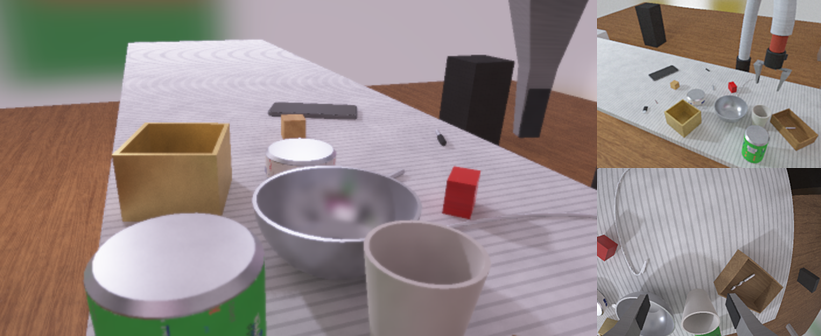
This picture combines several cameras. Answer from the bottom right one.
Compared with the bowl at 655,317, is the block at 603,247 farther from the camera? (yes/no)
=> no
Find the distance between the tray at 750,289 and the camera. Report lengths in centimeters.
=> 26.4
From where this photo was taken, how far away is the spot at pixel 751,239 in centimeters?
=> 23.0
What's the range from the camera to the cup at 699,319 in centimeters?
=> 21.3
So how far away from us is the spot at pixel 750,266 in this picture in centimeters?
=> 24.5
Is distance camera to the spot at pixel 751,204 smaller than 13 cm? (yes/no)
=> no
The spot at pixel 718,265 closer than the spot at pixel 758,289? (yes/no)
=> yes
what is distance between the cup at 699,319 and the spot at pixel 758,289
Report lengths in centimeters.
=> 16.4
